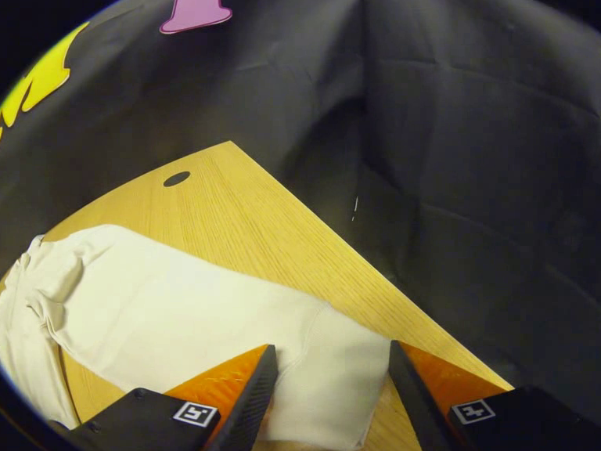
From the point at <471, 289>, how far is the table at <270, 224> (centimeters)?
53.1 cm

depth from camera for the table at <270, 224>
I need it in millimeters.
245 mm

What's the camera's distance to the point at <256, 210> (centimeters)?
27.2 cm

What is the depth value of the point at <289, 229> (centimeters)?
23.4 cm

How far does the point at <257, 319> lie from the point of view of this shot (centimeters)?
16.0 cm

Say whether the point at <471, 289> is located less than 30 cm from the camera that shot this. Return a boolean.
false

